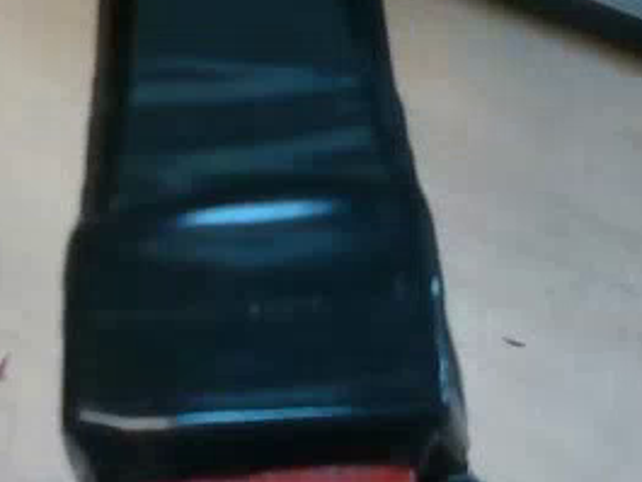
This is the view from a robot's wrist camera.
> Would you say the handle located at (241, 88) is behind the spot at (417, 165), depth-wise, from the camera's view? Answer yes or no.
no
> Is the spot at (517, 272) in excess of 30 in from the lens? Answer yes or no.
no
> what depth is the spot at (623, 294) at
0.311 m
